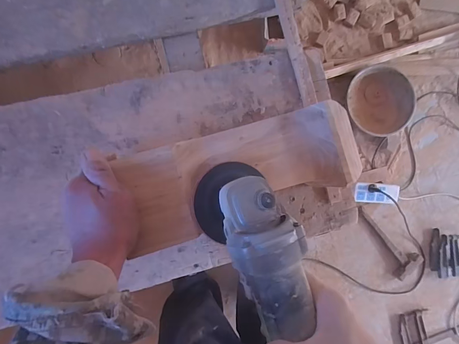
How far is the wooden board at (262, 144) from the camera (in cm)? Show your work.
Edges: (137, 204), (356, 144)
Actual size ≈ 27.4 cm
Apparent size = √((356 - 137)² + (204 - 144)²) = 227 px
Focal length ≈ 300 px
Depth = focal length × actual size / apparent size = 300 × 27.4 / 227 = 36.2 cm
